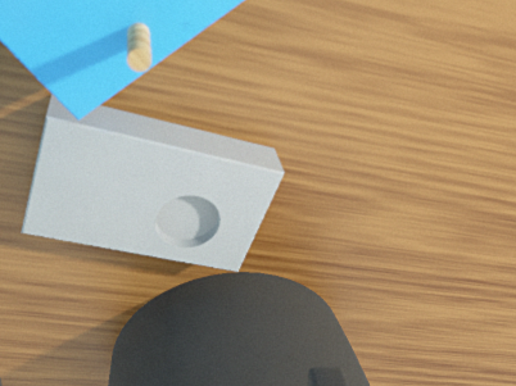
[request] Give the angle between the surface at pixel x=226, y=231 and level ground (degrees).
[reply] 1
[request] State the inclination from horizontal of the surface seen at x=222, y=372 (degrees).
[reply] 89
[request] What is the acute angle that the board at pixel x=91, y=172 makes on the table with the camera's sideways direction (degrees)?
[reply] 22
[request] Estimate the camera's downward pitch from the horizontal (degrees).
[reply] 54
